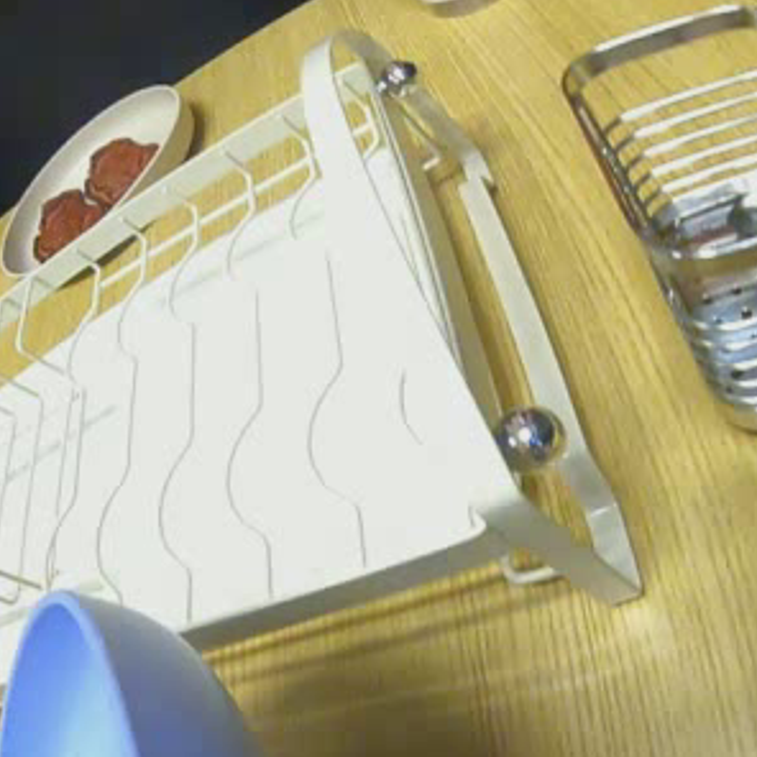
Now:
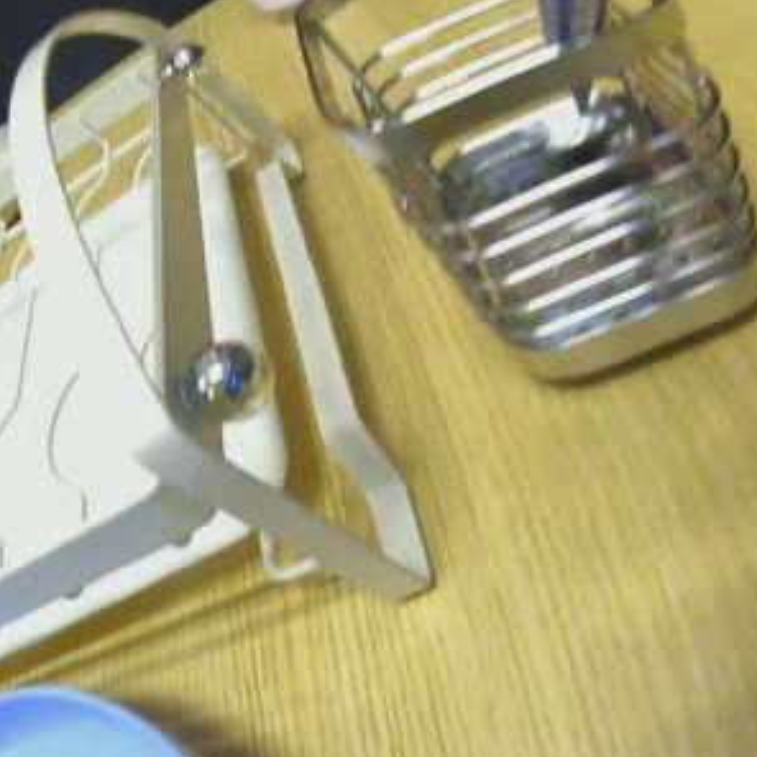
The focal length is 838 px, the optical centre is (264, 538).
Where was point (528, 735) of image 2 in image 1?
[716, 723]
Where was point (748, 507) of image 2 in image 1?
out of view
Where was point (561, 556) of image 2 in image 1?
[749, 579]
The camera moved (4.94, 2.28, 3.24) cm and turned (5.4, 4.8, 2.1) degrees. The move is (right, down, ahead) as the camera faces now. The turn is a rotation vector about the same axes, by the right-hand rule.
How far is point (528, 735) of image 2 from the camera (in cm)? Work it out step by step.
In image 1: (716, 723)
Lens distortion: too large to triangulate
Depth by eye ≈ 16.1 cm
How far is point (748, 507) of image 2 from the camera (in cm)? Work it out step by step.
In image 1: out of view, so can't triangulate
Depth by eye ≈ 15.1 cm
